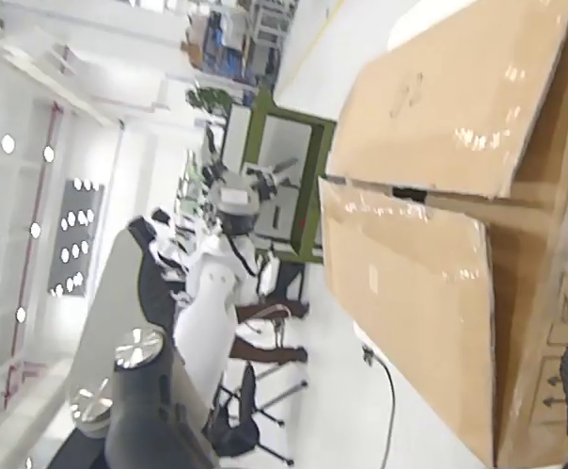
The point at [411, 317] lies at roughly 1.0 ft from the camera.
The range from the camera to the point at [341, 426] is 8.4 ft.
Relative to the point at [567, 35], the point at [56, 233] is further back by 21.9 ft.
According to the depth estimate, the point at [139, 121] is 22.2 ft from the camera.
